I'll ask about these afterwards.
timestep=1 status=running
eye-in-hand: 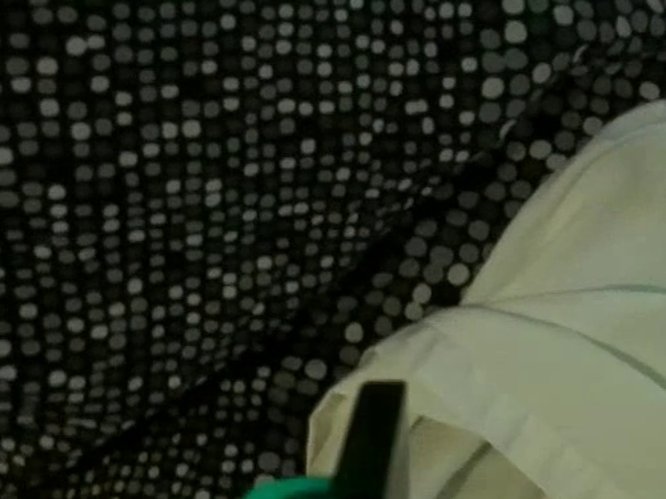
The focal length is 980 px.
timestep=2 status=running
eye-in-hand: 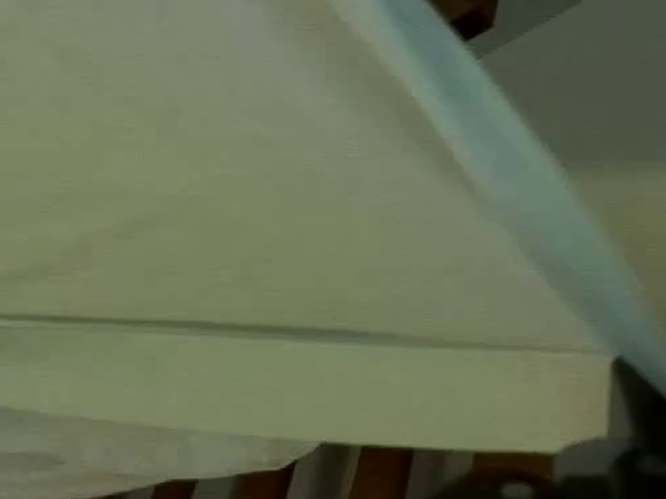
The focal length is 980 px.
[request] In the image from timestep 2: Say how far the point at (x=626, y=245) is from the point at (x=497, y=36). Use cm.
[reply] about 11.9 centimetres
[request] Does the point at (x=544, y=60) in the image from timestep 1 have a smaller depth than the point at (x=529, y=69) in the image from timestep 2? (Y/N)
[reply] Y
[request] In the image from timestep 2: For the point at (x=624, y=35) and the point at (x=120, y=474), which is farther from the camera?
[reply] the point at (x=120, y=474)
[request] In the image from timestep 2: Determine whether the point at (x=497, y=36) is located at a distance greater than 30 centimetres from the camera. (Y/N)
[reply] Y
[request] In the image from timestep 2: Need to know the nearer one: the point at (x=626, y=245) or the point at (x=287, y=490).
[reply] the point at (x=626, y=245)
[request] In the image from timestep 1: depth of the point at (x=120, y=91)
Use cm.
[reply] about 31.3 centimetres
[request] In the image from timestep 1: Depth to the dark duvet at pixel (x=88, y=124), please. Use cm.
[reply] about 31.3 centimetres
